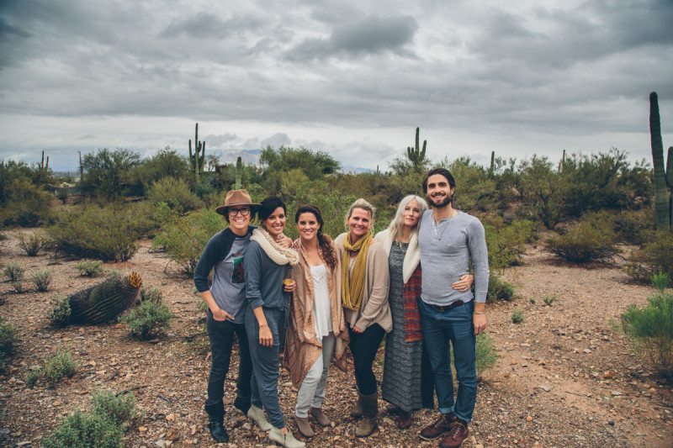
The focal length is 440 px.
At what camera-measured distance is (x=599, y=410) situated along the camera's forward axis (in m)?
4.16

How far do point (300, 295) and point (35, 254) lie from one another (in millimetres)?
11440

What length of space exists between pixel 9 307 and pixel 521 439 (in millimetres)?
7234

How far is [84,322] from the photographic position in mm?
6000

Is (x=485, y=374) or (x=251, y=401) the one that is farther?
(x=485, y=374)

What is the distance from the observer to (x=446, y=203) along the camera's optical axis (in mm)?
3326

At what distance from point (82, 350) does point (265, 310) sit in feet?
10.7

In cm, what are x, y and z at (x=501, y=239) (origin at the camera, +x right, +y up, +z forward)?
(362, -35, 958)

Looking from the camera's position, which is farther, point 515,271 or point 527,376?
point 515,271

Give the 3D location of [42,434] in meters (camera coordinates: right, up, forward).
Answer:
(-2.36, -1.69, 3.52)

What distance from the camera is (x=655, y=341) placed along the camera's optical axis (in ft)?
15.3

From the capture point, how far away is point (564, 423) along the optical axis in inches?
154

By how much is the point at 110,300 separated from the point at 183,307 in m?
1.24

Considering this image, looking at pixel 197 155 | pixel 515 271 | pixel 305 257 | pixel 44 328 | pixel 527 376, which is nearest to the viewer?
pixel 305 257

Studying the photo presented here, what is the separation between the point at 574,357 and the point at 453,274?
332 cm

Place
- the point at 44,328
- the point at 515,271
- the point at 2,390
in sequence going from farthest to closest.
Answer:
the point at 515,271 → the point at 44,328 → the point at 2,390

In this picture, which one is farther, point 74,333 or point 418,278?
point 74,333

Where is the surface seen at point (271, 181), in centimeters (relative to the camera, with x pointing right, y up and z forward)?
(-355, 229, 2380)

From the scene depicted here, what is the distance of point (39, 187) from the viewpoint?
2127 centimetres

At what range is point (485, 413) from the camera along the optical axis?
4066mm

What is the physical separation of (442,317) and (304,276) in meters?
1.09

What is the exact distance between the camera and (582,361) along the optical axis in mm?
5371

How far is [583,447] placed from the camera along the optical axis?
11.6 feet
